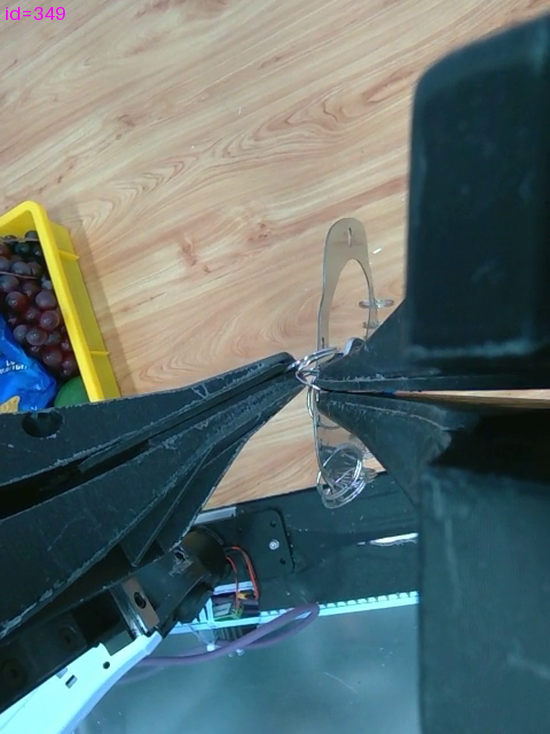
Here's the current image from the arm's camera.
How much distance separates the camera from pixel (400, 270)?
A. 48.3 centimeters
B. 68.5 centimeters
A
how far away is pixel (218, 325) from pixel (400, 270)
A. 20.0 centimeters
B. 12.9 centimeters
A
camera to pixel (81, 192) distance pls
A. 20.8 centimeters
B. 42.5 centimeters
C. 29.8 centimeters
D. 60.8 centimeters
D
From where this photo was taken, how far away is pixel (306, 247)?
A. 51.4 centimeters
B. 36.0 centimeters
A
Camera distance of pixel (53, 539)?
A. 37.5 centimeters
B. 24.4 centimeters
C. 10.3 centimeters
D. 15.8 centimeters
C
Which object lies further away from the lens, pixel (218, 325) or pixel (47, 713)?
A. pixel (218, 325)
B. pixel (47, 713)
A
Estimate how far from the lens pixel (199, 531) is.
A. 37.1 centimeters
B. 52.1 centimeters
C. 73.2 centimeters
B
